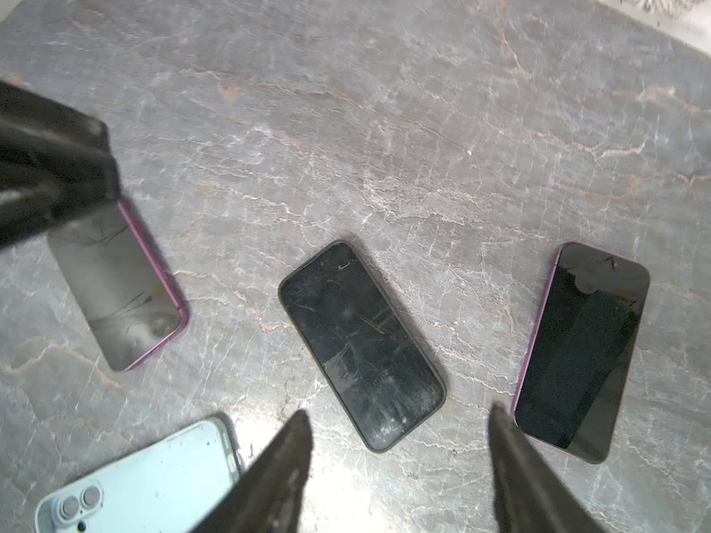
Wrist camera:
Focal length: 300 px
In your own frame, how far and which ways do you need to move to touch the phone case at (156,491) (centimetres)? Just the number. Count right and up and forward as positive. -18.8, -17.4, +7.4
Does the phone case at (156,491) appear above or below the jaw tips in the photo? below
